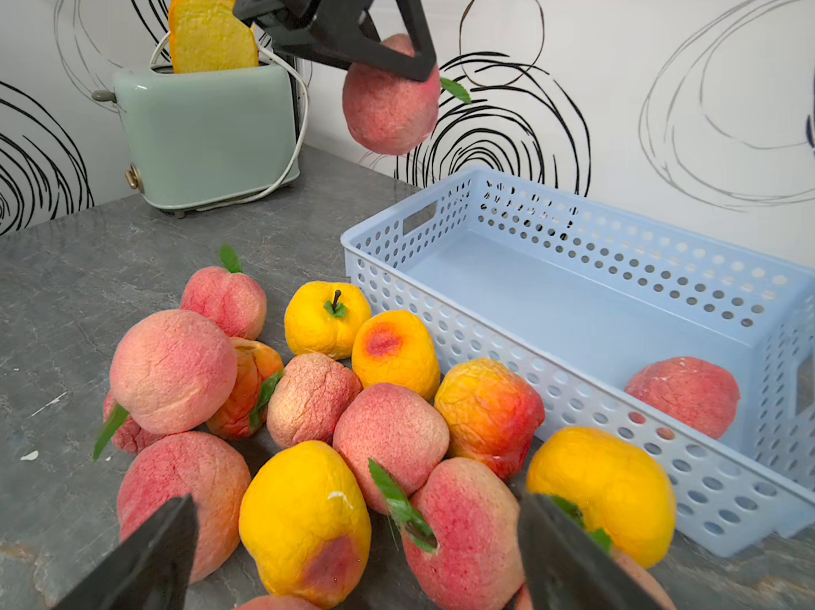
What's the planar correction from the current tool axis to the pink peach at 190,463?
Left 3.5 in / down 3.0 in.
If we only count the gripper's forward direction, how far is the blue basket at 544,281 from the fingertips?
13.5 in.
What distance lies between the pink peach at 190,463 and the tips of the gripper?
5.6 in.
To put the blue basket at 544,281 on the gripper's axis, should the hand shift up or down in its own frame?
Down.
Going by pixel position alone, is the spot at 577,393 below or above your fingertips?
Above.
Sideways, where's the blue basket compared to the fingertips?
Right 8.3 in.
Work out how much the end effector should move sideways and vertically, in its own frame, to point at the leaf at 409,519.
Right 1.0 in / down 3.9 in.
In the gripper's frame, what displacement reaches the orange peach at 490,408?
Right 3.2 in / down 3.1 in / forward 4.8 in.
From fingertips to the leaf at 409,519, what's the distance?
4.8 in.
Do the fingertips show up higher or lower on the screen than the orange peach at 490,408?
Lower.
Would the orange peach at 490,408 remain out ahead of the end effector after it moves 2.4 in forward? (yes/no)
Yes.
